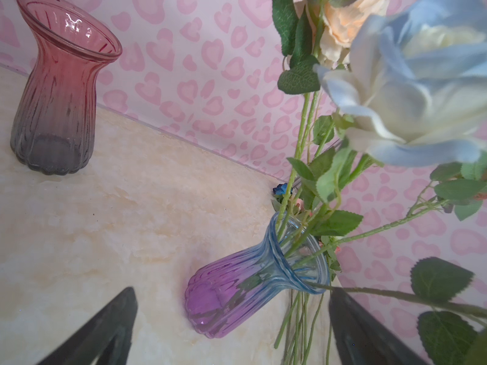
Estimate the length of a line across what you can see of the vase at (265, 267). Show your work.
Physical span ≈ 22.8 cm
Edges: (184, 303), (318, 244)
Apparent span = √((318 - 184)² + (303 - 244)²) = 146 px
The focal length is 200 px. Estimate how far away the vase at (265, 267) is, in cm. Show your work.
Distance = focal length · physical span / apparent span = 200 · 22.8 / 146 = 31.2 cm
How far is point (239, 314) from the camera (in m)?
0.290
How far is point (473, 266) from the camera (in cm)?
54.6
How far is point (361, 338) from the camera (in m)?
0.071
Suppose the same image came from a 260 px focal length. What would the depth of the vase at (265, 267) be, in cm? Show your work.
Distance = focal length · physical span / apparent span = 260 · 22.8 / 146 = 40.6 cm
